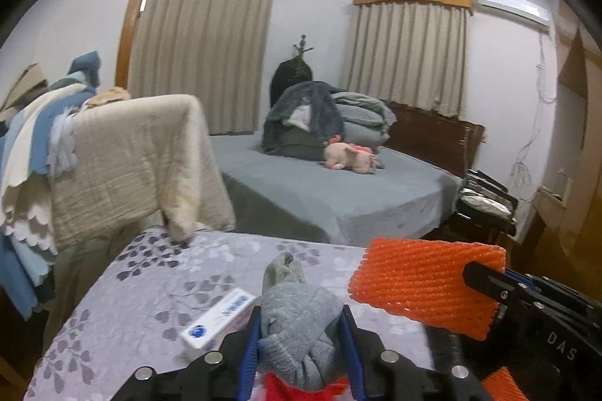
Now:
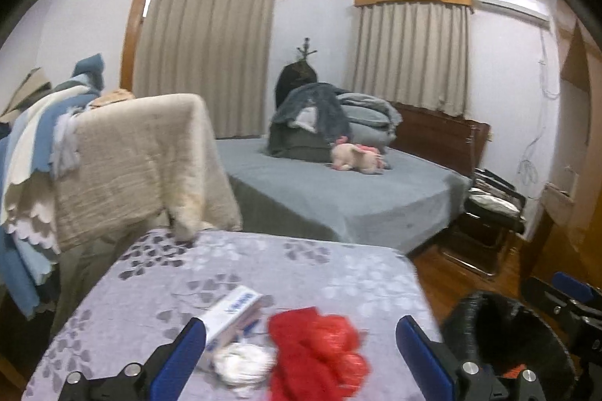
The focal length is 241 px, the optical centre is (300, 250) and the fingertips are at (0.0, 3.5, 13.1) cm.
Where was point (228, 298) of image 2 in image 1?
[223, 300]
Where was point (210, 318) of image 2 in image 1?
[208, 320]
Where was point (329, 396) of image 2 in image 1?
[320, 394]
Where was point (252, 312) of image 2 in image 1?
[246, 314]
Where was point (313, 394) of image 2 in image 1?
[306, 392]
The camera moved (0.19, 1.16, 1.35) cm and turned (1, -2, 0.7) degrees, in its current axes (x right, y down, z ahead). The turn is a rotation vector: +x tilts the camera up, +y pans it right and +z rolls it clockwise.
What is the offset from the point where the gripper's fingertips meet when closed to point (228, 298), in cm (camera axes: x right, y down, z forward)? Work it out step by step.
Match in image 1: (223, 300)
Lens distortion: small
With the camera's turn undone = (223, 300) rotated by (-1, 2, -0.7) degrees = (233, 305)
Shift in y = 305 - 298 = 7 px, too small to triangulate
Depth ≈ 26.7 cm
Right of the camera ≈ -8.4 cm
Down from the camera ≈ 5.6 cm
Offset = (right, down, depth) - fingertips = (-8.4, 5.6, 26.7) - (0.0, 3.5, 13.1) = (-8.4, 2.1, 13.6) cm
Between the fingers? no
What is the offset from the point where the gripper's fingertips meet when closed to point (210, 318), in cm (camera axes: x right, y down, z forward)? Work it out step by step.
Match in image 1: (208, 320)
Lens distortion: small
With the camera's turn undone = (208, 320) rotated by (-1, 2, -0.7) degrees = (218, 325)
Shift in x = 218 - 210 = 8 px, too small to triangulate
Depth ≈ 23.9 cm
Right of the camera ≈ -9.7 cm
Down from the camera ≈ 7.4 cm
Offset = (right, down, depth) - fingertips = (-9.7, 7.4, 23.9) - (0.0, 3.5, 13.1) = (-9.7, 3.9, 10.8) cm
Between the fingers? no
